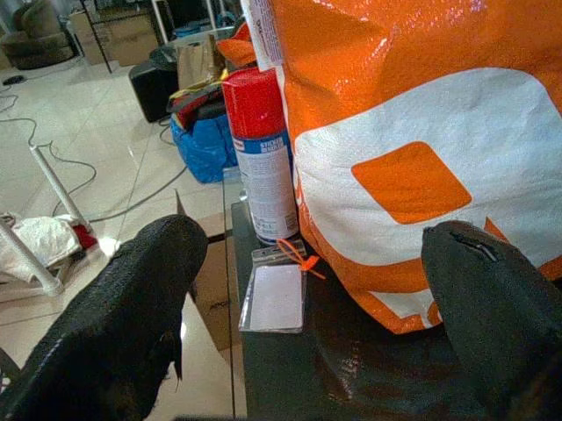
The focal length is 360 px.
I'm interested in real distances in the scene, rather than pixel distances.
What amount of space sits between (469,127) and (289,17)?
0.121m

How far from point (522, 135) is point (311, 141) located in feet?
0.408

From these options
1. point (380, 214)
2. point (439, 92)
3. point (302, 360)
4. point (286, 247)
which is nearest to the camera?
point (439, 92)

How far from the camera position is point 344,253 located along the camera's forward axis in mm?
268

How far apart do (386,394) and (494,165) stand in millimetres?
196

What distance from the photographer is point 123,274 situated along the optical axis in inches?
2.64

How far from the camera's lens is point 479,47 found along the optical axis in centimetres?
17.6

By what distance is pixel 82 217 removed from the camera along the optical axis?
1.100 m

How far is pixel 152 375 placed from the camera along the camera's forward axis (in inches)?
2.73

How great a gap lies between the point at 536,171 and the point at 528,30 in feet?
0.277

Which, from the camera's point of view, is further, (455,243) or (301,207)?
(301,207)

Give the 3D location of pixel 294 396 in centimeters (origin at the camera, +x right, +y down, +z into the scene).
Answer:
(1.0, 15.6, 29.7)

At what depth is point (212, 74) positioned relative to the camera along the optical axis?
1.335 m

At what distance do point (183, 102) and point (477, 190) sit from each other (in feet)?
3.780

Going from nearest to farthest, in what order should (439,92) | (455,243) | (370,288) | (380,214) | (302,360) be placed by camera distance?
1. (455,243)
2. (439,92)
3. (380,214)
4. (370,288)
5. (302,360)

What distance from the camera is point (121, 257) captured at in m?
0.072

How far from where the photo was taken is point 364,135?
210mm

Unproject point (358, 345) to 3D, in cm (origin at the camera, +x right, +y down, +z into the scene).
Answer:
(6.8, 11.9, 31.6)

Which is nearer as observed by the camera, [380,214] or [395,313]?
[380,214]

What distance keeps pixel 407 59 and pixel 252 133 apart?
0.525ft

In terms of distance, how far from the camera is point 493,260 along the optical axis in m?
0.072

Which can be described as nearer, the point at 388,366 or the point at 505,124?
the point at 505,124

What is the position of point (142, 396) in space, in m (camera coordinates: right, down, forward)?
(-0.026, 0.035, 0.066)
